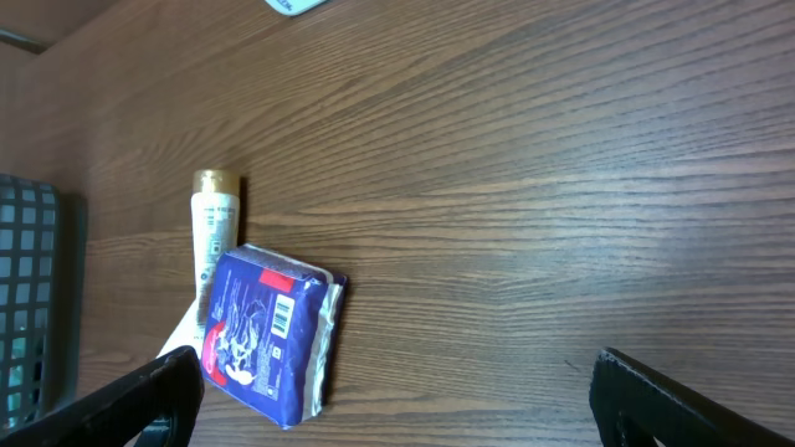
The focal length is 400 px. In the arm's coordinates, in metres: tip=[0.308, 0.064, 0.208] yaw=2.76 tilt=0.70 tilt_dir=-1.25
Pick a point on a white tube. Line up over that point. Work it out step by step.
White tube: pixel (216, 184)
Where the gripper would land: (540, 294)
Offset right in the image ≈ -0.308 m
Offset up in the image ≈ 0.099 m
Image right, in the arm's axes = (cos(yaw), sin(yaw)) = (cos(2.76), sin(2.76)) = (-0.928, 0.372)
Image up, in the arm's axes = (-sin(yaw), cos(yaw)) = (-0.372, -0.928)
Move = offset right × image right + offset up × image up = -0.308 × (-0.928, 0.372) + 0.099 × (-0.372, -0.928) = (0.249, -0.206) m
New position = tip + move = (0.308, 0.064) + (0.249, -0.206) = (0.557, -0.142) m
Length of the move = √(0.249² + (-0.206)²) = 0.323 m
Lined up before the move (within 0.02 m)? 0.323 ≥ 0.02, so no
